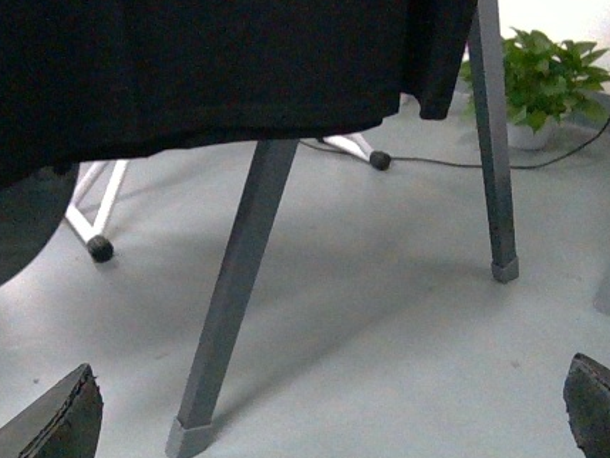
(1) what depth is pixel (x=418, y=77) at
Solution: 19.1 in
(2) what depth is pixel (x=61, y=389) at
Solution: 3.3 in
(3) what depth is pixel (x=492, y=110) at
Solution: 34.3 in
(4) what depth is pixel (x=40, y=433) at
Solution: 3.0 in
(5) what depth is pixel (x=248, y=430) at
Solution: 30.5 in
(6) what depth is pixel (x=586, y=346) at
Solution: 37.7 in
